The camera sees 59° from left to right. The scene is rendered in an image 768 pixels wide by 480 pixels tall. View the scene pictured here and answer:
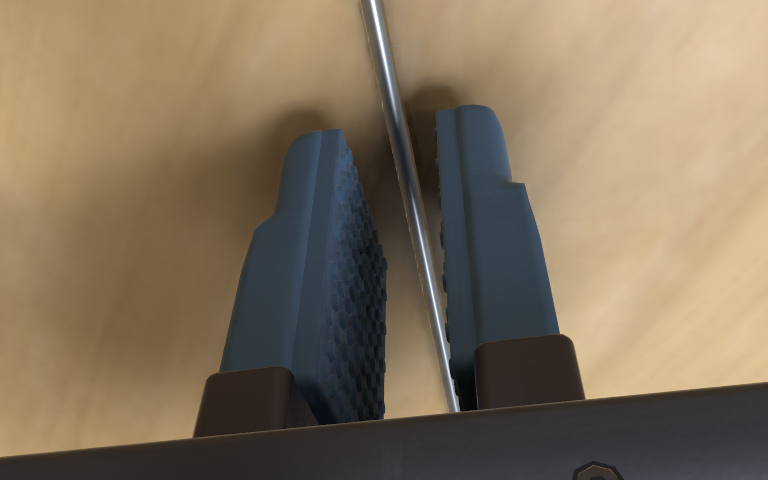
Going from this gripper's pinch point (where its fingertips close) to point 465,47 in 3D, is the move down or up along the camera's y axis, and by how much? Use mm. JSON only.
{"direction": "up", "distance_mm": 27}

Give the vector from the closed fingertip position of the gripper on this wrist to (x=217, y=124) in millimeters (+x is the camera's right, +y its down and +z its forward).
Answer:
(-38, -15, 5)

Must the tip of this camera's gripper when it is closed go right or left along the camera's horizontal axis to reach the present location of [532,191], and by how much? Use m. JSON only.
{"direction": "right", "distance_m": 0.026}

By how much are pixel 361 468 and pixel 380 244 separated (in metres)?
0.08

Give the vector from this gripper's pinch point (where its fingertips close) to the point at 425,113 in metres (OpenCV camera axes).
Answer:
(0.003, -0.016, 0.001)

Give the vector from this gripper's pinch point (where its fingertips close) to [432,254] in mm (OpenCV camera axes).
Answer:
(6, 12, 16)

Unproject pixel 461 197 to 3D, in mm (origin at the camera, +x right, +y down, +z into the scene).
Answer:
(11, -6, 99)

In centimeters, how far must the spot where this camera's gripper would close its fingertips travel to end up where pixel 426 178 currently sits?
1.0

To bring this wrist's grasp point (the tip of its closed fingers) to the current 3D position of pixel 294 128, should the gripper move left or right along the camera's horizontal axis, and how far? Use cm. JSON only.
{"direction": "left", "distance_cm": 2.3}

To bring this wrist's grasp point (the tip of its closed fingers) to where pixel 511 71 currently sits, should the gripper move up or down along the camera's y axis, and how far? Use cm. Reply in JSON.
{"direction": "up", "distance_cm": 2.3}

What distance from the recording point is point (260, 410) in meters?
0.08

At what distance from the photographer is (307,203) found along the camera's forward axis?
10.5 centimetres

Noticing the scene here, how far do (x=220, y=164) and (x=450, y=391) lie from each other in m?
0.08

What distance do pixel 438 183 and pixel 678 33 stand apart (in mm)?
52

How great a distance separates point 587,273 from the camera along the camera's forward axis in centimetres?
15.1

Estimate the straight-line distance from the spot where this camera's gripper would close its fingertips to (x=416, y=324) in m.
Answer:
0.04

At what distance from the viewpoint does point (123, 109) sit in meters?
0.14

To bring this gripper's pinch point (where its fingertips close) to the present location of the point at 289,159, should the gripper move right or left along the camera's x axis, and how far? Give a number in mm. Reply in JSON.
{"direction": "left", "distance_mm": 21}

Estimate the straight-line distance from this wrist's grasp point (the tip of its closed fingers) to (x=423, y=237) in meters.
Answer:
0.01

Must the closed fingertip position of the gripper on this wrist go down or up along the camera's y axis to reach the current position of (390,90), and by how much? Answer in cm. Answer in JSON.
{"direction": "up", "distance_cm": 1.9}
